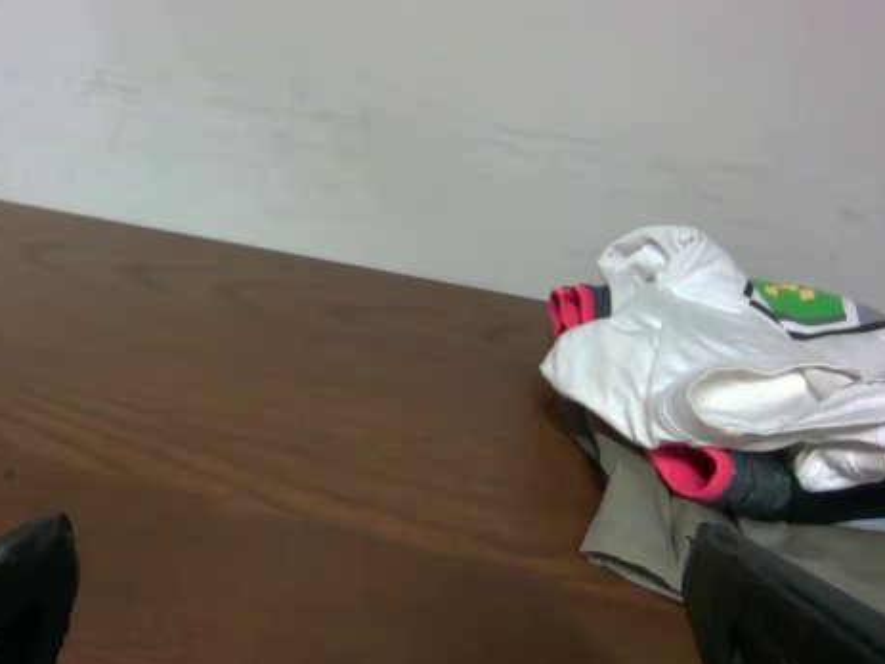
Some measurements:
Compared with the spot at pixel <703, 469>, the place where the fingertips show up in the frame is lower.
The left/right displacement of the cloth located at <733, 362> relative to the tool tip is 7 inches to the right.
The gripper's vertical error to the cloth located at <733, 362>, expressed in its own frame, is 3 inches down.
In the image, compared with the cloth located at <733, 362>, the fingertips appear lower.
